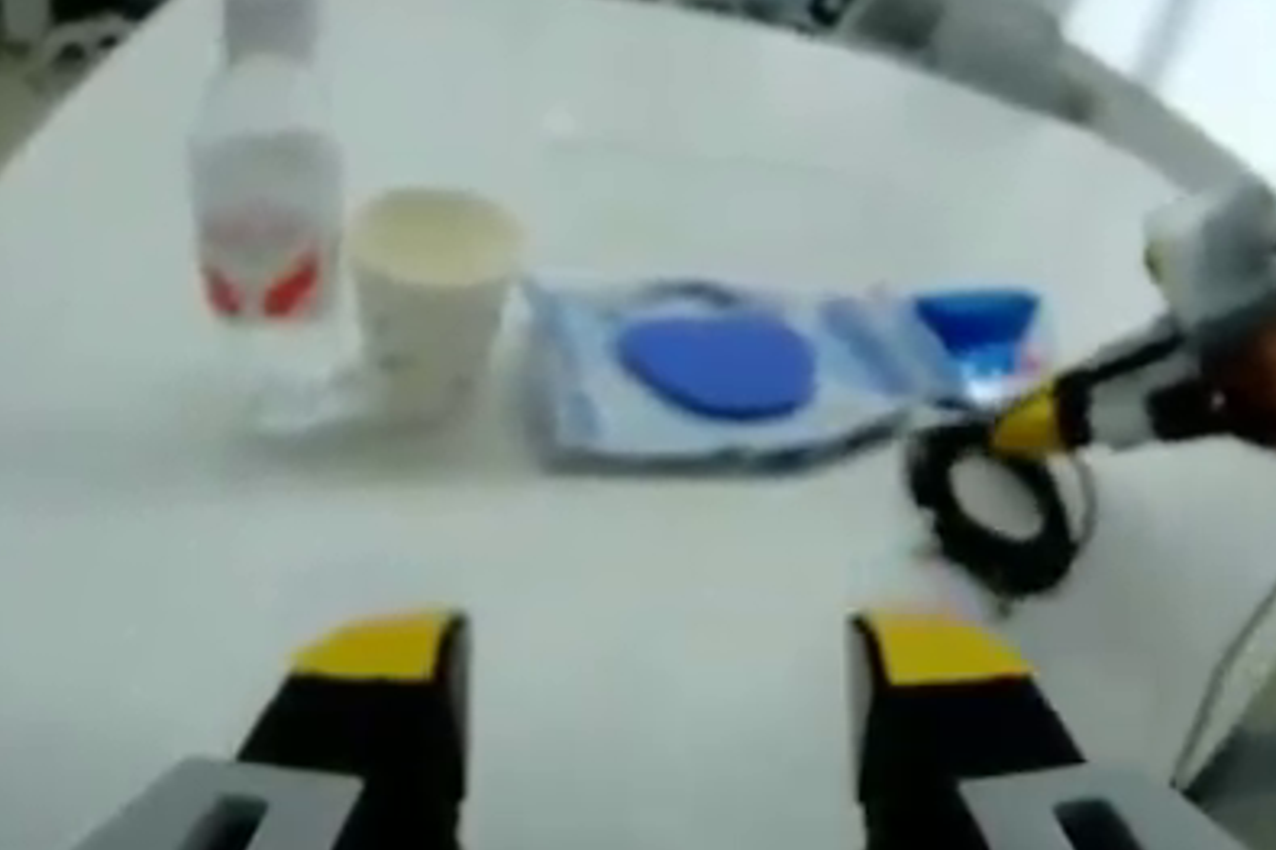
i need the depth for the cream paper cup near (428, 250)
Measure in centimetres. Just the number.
24.6
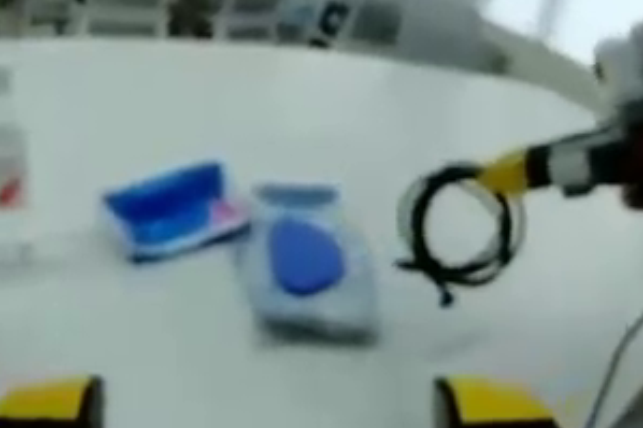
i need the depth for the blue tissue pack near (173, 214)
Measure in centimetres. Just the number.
44.2
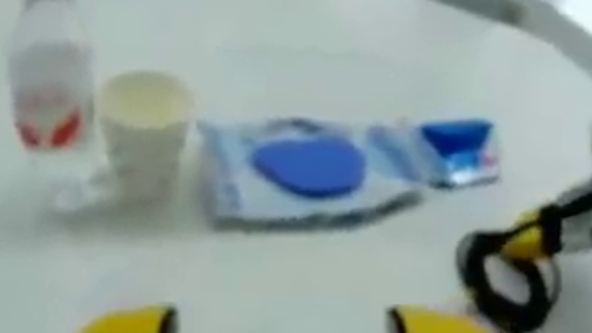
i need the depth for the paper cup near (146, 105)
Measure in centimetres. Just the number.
24.5
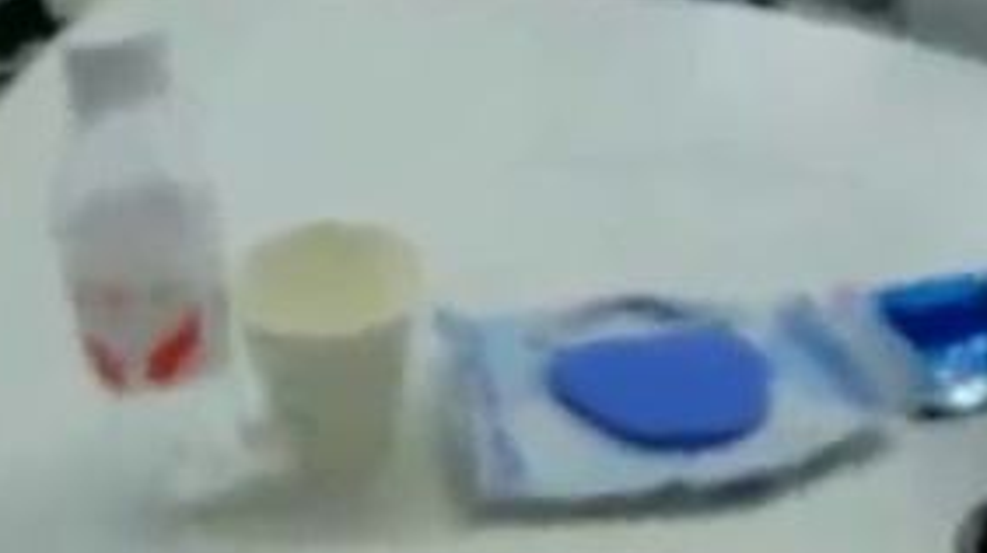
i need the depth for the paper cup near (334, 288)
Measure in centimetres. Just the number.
24.9
